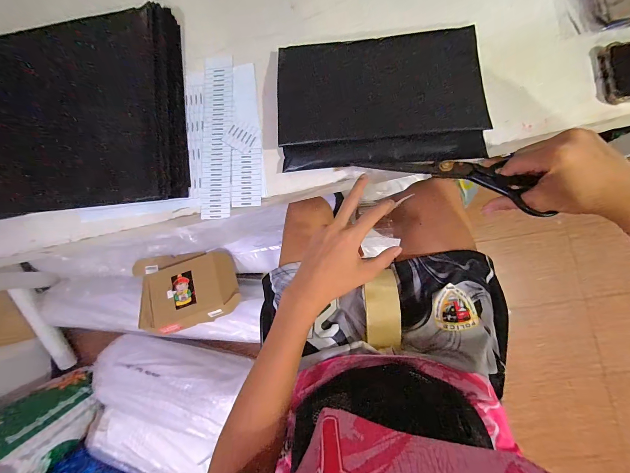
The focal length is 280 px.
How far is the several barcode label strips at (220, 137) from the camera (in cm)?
42.6
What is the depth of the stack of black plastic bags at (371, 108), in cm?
39.3
